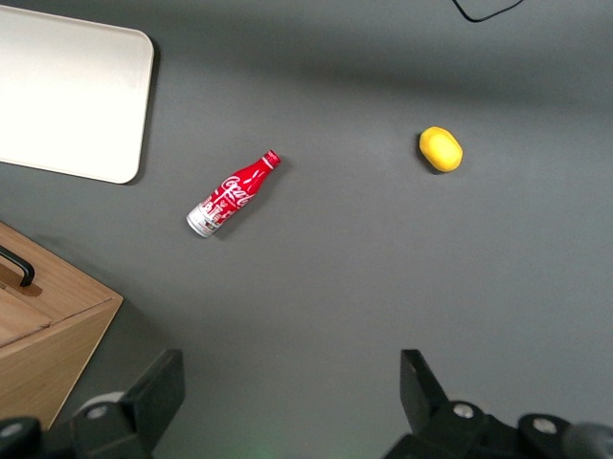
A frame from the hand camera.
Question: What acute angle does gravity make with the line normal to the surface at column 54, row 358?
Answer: 89°

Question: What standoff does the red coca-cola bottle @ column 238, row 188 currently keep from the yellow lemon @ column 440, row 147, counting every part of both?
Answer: 238 mm

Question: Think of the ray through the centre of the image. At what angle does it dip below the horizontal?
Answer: 85°

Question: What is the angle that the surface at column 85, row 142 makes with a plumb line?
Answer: 90°

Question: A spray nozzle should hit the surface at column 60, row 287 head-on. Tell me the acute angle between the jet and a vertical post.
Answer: 89°

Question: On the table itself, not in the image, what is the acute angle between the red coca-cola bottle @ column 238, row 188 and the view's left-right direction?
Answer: 42°

